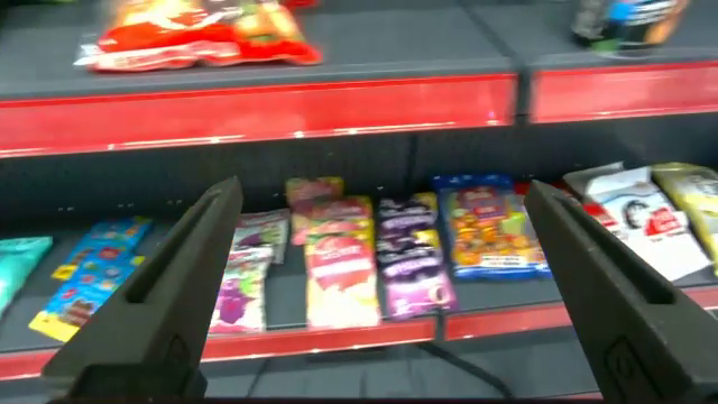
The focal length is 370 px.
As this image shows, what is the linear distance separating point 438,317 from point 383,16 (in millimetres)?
432

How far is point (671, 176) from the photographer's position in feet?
2.584

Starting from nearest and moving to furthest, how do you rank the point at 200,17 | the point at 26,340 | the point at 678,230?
the point at 200,17 → the point at 26,340 → the point at 678,230

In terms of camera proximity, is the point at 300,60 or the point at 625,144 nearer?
the point at 300,60

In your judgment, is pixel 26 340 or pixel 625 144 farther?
pixel 625 144

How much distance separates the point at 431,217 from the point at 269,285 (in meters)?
0.318

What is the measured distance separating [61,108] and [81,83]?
23 mm

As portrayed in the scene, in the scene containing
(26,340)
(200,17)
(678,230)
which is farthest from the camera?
(678,230)

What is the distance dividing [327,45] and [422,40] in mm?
84

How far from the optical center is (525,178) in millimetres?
789

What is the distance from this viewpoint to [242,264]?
24.42 inches

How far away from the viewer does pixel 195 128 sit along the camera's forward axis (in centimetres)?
27.9

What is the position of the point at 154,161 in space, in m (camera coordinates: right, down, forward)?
(-0.372, -0.087, 0.678)

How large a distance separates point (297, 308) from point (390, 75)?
0.430 metres

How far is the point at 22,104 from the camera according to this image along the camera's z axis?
0.271 m

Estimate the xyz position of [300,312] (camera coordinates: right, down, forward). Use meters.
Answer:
(-0.093, 0.167, 0.597)

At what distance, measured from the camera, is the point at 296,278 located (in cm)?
63.5

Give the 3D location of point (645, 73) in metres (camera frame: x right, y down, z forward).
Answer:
(0.225, -0.106, 0.290)

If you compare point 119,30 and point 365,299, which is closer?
point 119,30

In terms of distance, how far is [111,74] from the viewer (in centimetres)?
29.0

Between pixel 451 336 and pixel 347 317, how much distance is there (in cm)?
17.3

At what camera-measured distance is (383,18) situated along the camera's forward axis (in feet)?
1.216

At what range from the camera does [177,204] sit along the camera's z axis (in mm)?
739
